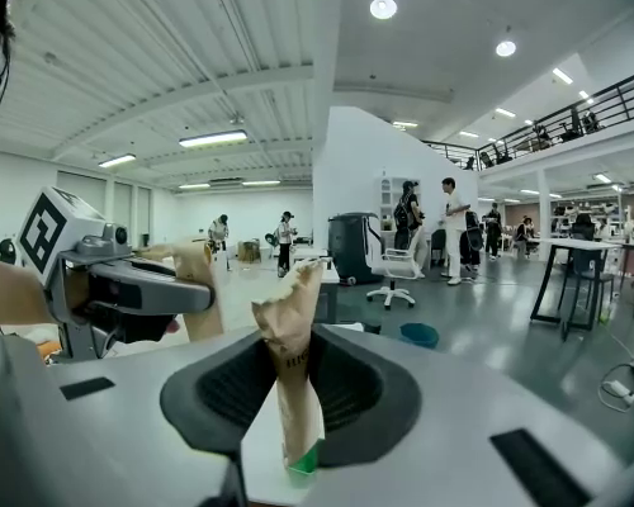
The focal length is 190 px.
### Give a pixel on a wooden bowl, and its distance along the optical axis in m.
not visible

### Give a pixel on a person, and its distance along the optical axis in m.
column 450, row 228, 3.0m

